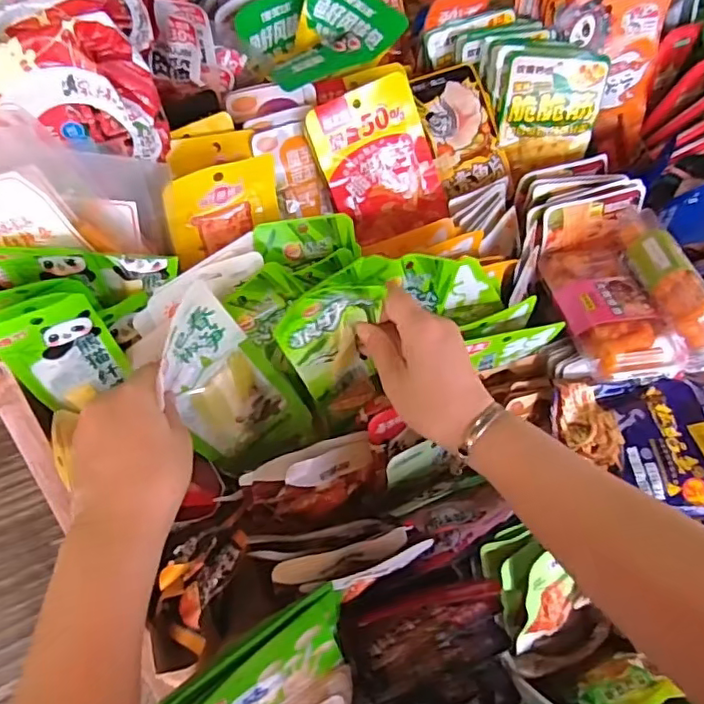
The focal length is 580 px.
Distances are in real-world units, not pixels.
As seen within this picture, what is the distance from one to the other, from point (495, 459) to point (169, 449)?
7.52 inches

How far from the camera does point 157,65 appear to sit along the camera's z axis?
0.462 m

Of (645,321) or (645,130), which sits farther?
(645,130)

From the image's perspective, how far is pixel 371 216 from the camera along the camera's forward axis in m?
0.532

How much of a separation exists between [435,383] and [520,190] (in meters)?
0.262

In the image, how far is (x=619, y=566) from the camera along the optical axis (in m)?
0.299

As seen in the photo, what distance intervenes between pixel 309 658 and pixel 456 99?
1.619 feet

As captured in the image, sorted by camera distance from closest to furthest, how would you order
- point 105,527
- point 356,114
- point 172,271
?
point 105,527, point 172,271, point 356,114

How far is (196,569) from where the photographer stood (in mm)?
444

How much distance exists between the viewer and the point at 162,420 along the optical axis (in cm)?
33.8

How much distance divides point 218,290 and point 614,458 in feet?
1.029

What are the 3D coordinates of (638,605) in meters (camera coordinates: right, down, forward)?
(0.146, 0.129, 0.294)

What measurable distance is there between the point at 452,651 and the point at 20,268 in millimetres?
402

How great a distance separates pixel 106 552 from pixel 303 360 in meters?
0.166

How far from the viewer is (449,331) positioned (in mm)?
371

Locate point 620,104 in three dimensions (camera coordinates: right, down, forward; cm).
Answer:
(27.9, -25.7, 60.0)

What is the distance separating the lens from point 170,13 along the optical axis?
1.424 ft

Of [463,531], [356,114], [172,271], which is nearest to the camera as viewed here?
[172,271]

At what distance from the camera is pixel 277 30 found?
533 mm

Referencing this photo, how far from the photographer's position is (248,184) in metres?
0.432

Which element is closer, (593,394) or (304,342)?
(304,342)

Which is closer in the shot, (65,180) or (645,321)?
(65,180)

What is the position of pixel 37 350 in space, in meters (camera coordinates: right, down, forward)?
(-0.192, -0.001, 0.352)
